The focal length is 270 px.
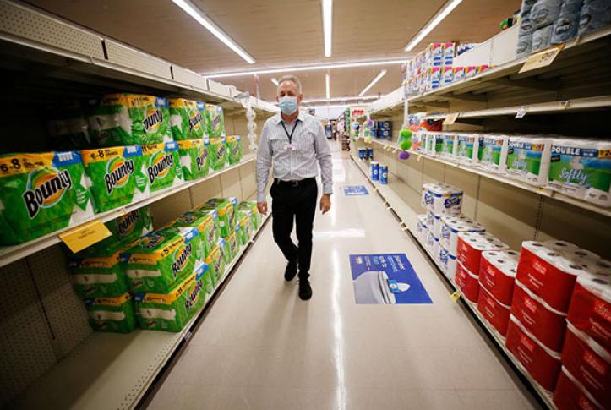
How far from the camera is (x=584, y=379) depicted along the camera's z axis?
1.03 meters

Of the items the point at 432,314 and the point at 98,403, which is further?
the point at 432,314

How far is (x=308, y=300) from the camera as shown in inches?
90.0

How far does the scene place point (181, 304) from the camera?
5.75 ft

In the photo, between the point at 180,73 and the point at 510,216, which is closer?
the point at 180,73

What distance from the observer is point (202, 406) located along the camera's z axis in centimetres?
145

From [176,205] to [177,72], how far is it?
1.24m

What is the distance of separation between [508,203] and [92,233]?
2.87 m

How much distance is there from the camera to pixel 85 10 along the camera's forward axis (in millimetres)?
5160

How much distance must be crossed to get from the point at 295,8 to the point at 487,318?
619cm

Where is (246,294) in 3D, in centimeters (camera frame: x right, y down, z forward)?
(-53, 81, 240)

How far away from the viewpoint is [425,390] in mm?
1461

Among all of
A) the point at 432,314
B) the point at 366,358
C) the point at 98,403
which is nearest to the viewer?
the point at 98,403

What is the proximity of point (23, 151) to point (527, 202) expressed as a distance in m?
3.38

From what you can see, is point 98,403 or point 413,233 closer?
point 98,403

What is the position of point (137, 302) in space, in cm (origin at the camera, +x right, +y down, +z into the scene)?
(-109, 63, 173)

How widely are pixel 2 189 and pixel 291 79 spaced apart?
1.80m

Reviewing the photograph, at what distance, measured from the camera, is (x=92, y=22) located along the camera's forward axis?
5676mm

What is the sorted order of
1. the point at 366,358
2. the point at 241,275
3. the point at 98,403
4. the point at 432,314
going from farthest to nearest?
the point at 241,275 → the point at 432,314 → the point at 366,358 → the point at 98,403

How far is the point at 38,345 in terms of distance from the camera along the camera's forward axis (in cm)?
153

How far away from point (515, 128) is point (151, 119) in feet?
8.95

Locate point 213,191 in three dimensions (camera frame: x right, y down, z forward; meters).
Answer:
(-1.19, -0.17, 3.44)

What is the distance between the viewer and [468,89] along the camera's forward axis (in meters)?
2.33
